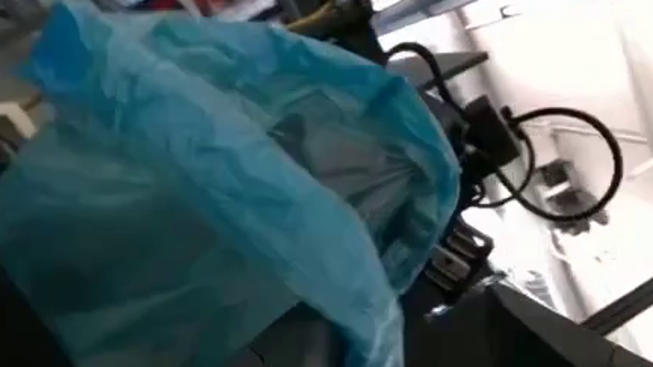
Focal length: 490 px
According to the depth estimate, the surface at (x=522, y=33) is 384 centimeters from the camera.
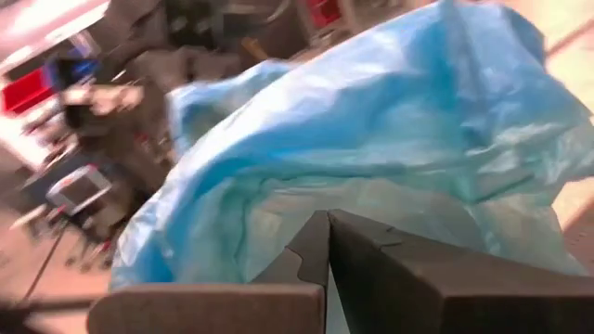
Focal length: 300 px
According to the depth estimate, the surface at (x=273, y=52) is 420 centimeters from the camera.
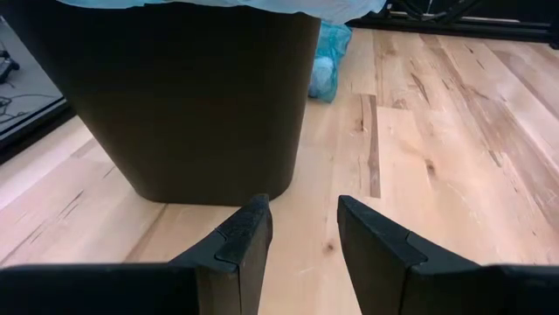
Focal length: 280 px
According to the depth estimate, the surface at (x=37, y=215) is 23 centimeters from the camera.
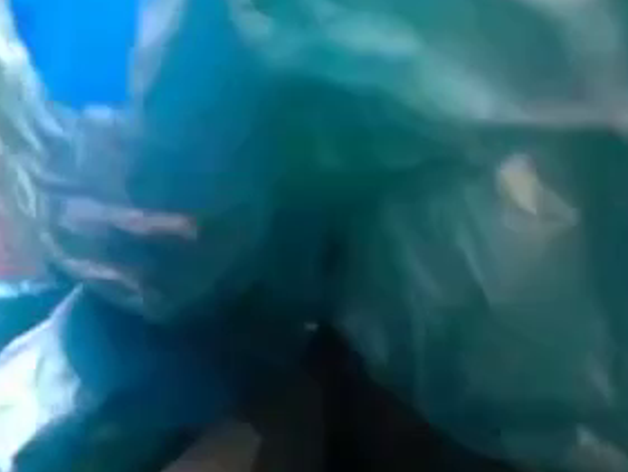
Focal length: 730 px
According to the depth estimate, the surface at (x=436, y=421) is 7 centimeters from the camera.
